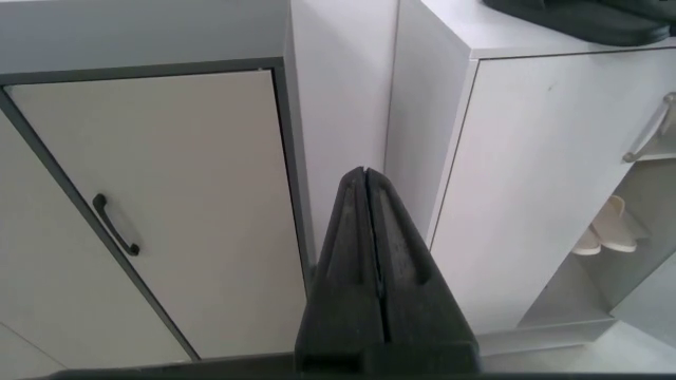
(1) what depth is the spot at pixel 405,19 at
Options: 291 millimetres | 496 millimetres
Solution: 496 millimetres
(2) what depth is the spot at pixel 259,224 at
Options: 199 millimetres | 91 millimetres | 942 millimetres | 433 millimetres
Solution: 433 millimetres
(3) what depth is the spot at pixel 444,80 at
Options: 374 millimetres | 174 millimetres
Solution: 374 millimetres
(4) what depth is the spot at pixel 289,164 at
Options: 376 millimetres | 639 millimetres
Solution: 376 millimetres
